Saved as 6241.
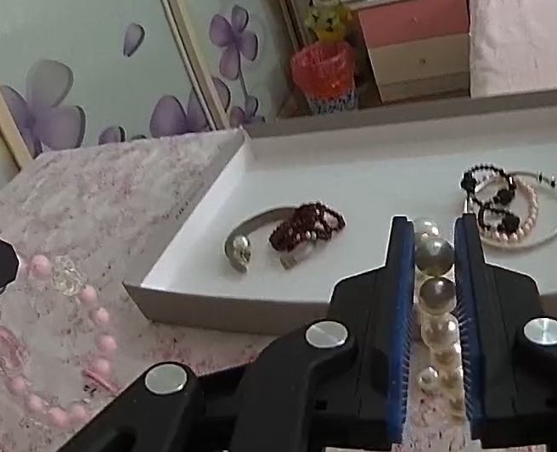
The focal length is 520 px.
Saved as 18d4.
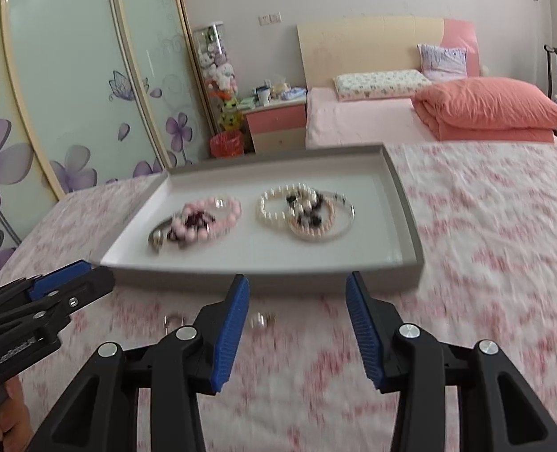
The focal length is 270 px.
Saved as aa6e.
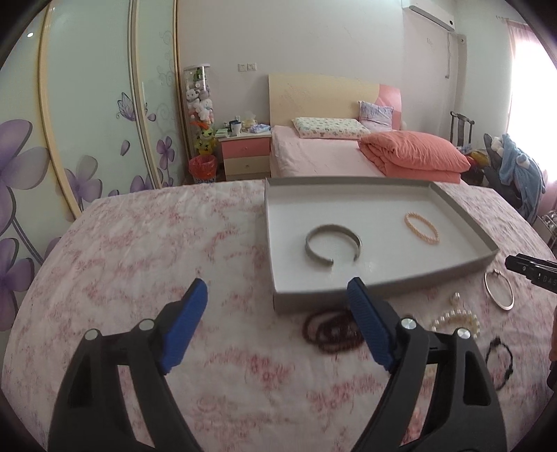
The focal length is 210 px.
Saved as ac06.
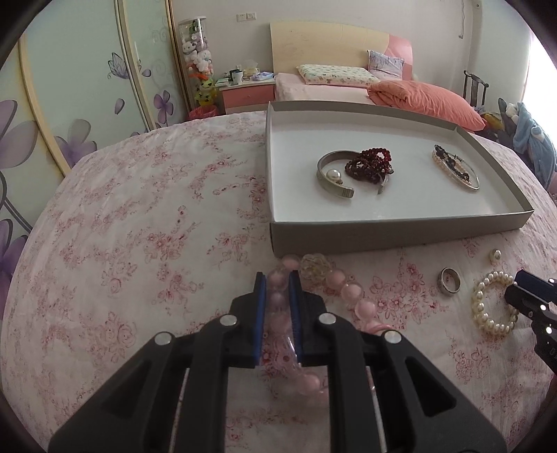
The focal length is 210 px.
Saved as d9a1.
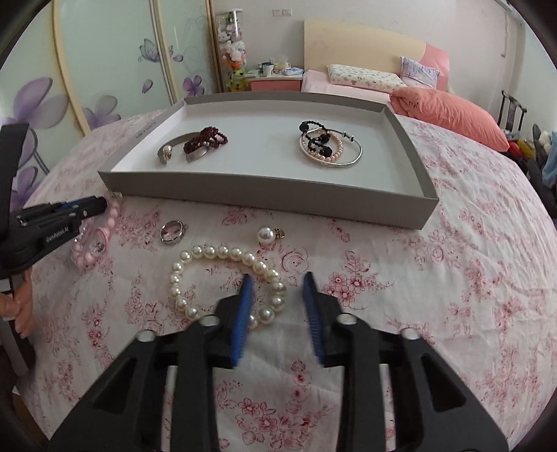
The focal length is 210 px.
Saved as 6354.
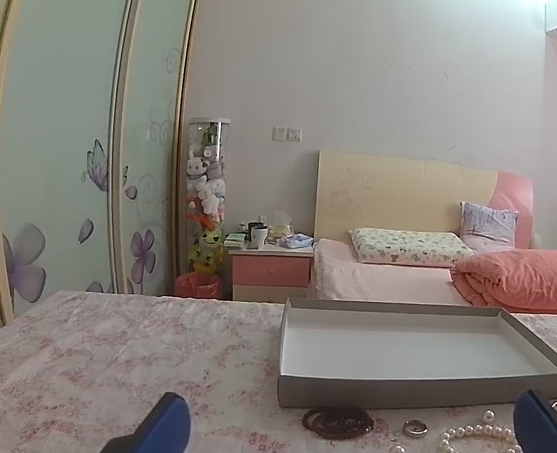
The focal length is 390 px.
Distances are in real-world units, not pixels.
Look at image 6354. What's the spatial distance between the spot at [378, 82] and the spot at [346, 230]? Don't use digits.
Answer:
ninety-seven centimetres
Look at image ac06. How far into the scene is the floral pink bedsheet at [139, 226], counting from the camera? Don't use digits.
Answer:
sixteen centimetres
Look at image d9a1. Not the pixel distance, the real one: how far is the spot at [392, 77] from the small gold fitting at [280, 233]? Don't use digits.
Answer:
one hundred ninety-nine centimetres
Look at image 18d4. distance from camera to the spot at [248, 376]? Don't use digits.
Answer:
seventeen centimetres
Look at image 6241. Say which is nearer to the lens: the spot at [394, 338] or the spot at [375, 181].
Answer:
the spot at [394, 338]
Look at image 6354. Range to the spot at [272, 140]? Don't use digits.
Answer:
two hundred forty-two centimetres
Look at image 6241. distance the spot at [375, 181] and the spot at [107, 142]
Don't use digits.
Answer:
one hundred fifteen centimetres
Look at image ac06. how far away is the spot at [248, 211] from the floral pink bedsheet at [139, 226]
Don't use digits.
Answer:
ten centimetres
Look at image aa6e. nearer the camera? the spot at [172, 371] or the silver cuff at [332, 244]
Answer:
the spot at [172, 371]
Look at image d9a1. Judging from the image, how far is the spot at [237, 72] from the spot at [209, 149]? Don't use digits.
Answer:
one hundred ninety-six centimetres
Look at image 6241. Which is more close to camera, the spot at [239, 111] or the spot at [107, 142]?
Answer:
the spot at [107, 142]
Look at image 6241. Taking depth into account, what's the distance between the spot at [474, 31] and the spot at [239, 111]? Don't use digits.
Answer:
ninety-four centimetres
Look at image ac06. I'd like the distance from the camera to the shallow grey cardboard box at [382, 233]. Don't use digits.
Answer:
twelve centimetres
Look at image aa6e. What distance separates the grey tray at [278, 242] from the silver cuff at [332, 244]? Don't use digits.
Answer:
six centimetres
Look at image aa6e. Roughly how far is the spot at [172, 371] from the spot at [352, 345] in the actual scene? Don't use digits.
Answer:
fifteen centimetres
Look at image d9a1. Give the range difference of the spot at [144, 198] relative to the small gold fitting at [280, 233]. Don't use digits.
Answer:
three centimetres
